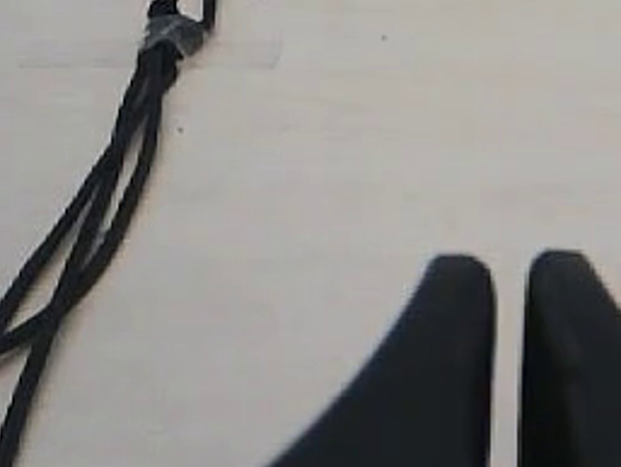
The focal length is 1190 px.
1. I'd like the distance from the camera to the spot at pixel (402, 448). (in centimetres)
About 8.1 centimetres.
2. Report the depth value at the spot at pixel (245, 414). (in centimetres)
43.2 centimetres.
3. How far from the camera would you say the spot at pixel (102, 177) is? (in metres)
Roughly 0.561 metres from the viewpoint.
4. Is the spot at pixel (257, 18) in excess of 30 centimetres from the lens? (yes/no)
Yes.
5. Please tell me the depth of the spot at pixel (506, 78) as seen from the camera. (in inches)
About 24.1 inches from the camera.
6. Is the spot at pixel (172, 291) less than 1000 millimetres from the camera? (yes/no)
Yes.
